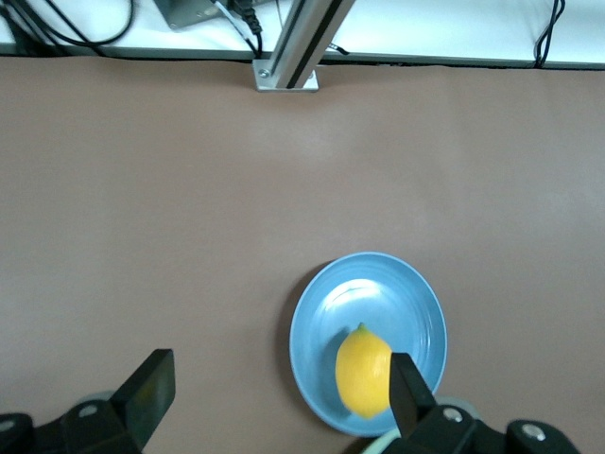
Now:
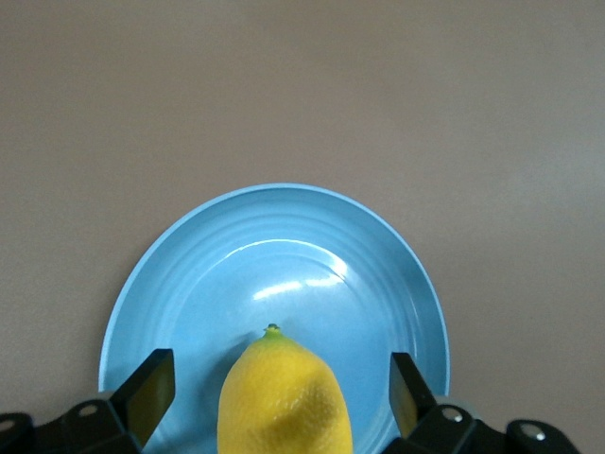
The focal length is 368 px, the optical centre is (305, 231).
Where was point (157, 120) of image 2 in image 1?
[299, 212]
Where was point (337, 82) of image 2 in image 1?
[391, 182]
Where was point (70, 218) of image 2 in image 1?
[263, 265]
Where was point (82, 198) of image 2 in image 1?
[267, 255]
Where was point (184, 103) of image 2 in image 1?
[312, 201]
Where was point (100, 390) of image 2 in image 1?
[290, 348]
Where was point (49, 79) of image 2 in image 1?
[250, 193]
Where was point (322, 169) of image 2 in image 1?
[382, 237]
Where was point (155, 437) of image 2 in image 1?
[307, 372]
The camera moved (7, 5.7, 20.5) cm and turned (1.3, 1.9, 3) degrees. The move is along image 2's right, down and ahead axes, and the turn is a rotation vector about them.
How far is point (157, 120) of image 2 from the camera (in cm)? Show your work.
Same point in image 1: (299, 212)
Lens distortion: small
Corrected for the turn = (299, 212) rotated by (-1.3, -1.9, -3) degrees = (286, 221)
Disparity in x = 286 - 157 = 129 px
Pixels from centre = 286 - 305 = -19 px
Depth = (focal length * move right - pixels from centre * move ahead) / disparity = (368 * 7 - (-19) * 20.5) / 129 = (2576 - (-389.5)) / 129 = 2965.5 / 129 = 23.0 cm
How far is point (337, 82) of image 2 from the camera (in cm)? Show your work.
Same point in image 1: (391, 182)
Lens distortion: small
Corrected for the turn = (391, 182) rotated by (-1.3, -1.9, -3) degrees = (376, 187)
Disparity in y = 187 - 82 = 105 px
Pixels from centre = 187 - 231 = -44 px
Depth = (focal length * move down - pixels from centre * move ahead) / disparity = (368 * 5.7 - (-44) * 20.5) / 105 = (2097.6 - (-902)) / 105 = 2999.6 / 105 = 28.6 cm
